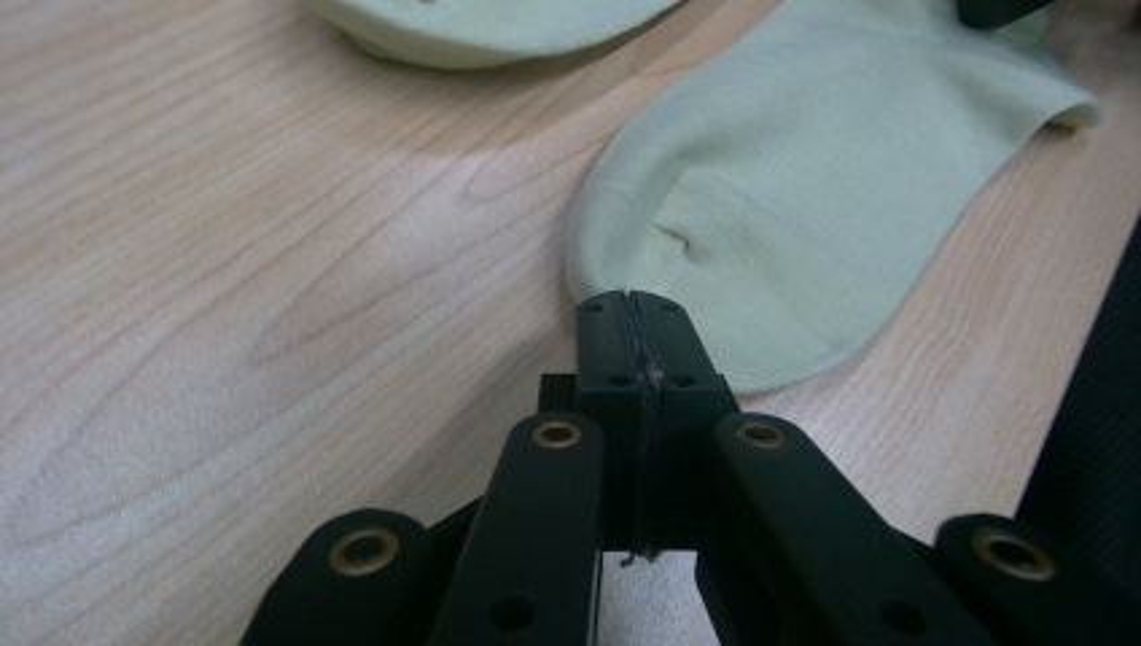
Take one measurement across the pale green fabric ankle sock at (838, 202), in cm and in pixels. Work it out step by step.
Physical size ≈ 7.4 cm
Edges: (704, 65), (913, 279)
Size in pixels = √((913 - 704)² + (279 - 65)²) = 299 px
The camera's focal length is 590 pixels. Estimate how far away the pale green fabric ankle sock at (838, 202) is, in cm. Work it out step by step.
Distance from the camera = focal length × physical size / size in pixels = 590 × 7.4 / 299 = 14.6 cm
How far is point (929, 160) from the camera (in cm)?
15.3
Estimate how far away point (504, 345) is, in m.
0.11
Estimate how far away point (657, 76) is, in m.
0.15
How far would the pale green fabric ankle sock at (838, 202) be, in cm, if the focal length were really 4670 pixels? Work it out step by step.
Distance from the camera = focal length × physical size / size in pixels = 4670 × 7.4 / 299 = 115.6 cm
